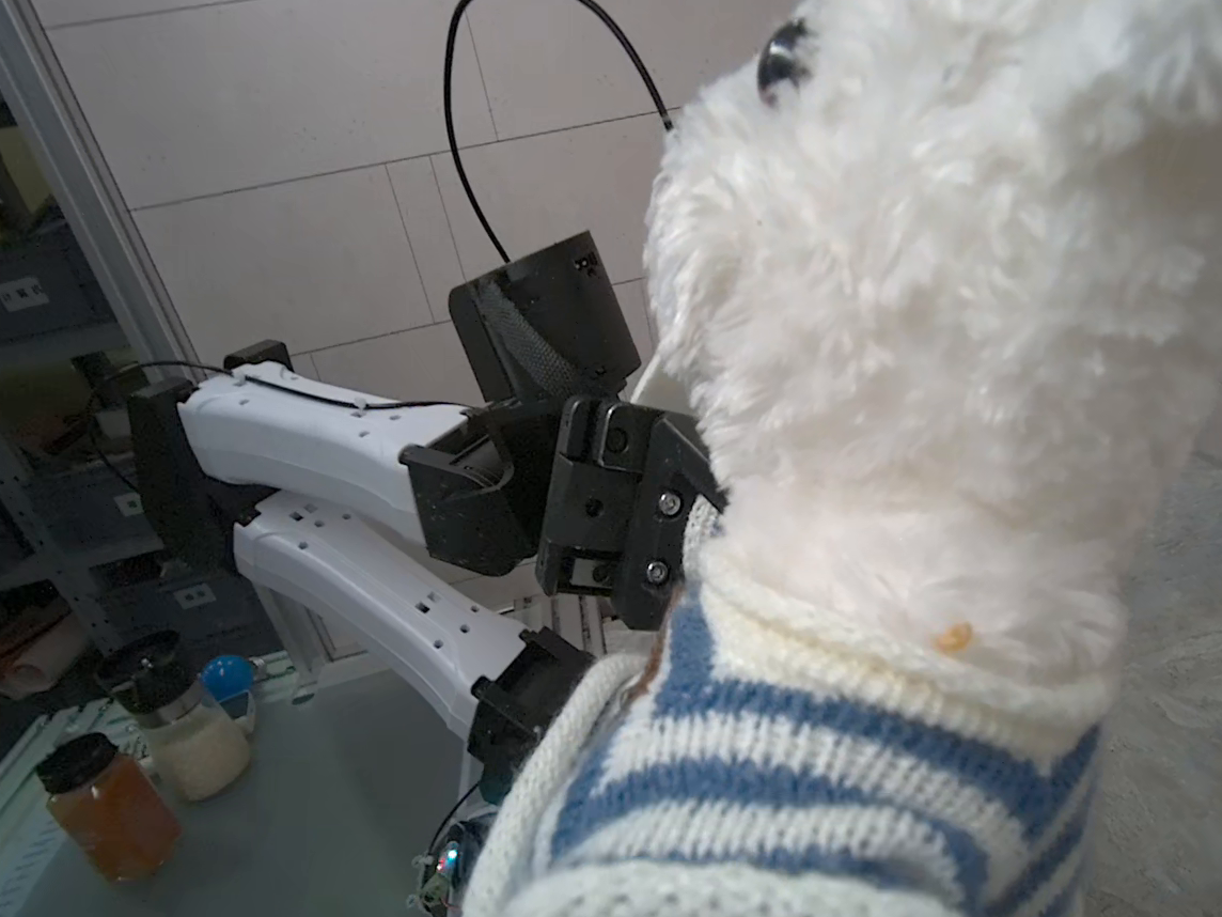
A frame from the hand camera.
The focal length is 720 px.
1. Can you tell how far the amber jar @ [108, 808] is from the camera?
52.4 cm
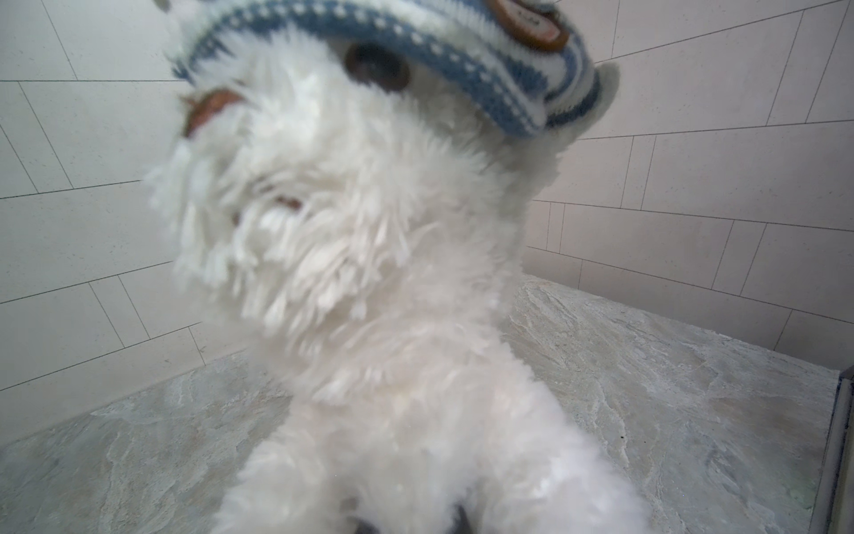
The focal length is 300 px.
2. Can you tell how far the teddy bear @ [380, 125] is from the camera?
5.9 cm
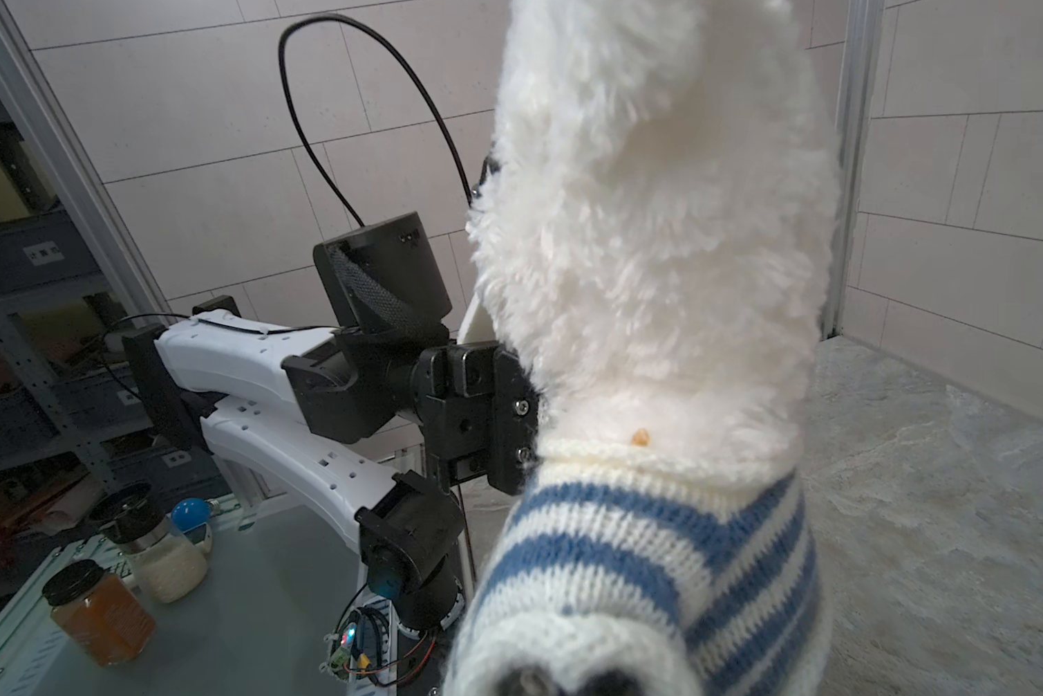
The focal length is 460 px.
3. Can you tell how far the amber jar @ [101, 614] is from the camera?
47.2 cm
